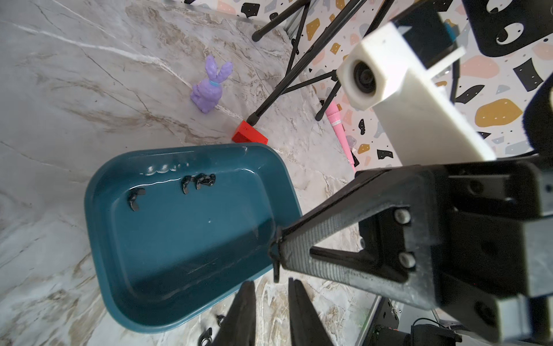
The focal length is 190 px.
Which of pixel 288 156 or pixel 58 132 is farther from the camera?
pixel 288 156

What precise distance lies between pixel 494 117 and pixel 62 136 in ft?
2.392

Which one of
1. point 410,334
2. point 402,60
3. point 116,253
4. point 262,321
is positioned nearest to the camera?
point 402,60

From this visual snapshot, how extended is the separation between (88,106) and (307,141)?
1.274 feet

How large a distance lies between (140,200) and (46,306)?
0.112 metres

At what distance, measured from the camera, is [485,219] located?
0.246 ft

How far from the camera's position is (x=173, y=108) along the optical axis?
0.298m

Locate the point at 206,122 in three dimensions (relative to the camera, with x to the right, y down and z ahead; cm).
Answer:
(-11.2, -9.1, 32.6)

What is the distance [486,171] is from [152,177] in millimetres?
292

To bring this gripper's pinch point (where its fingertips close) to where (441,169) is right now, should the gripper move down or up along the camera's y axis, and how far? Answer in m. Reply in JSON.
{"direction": "up", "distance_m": 0.055}

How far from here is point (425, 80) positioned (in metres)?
0.092

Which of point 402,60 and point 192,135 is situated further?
point 192,135

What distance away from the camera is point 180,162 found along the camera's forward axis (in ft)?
0.838

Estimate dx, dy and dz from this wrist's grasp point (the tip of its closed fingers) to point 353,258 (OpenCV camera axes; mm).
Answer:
(42, -12, 7)

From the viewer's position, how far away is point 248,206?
1.049ft

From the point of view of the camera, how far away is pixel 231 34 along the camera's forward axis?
0.424m

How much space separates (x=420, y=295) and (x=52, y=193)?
1.026ft

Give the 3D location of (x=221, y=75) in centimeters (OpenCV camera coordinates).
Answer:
(-7.5, -14.0, 27.9)

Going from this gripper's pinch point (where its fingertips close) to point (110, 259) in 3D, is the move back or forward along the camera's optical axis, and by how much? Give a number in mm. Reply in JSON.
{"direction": "forward", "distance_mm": 97}

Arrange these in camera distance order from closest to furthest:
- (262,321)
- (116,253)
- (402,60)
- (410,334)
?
(402,60) → (116,253) → (262,321) → (410,334)

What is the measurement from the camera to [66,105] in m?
0.224

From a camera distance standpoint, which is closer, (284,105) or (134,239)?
(134,239)

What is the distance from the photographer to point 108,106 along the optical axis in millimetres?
248

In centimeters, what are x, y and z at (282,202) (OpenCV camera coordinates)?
(1.5, 3.3, 31.1)

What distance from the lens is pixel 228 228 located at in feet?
0.949

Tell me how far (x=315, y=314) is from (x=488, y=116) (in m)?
0.587

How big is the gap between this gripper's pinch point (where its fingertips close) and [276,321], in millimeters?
250
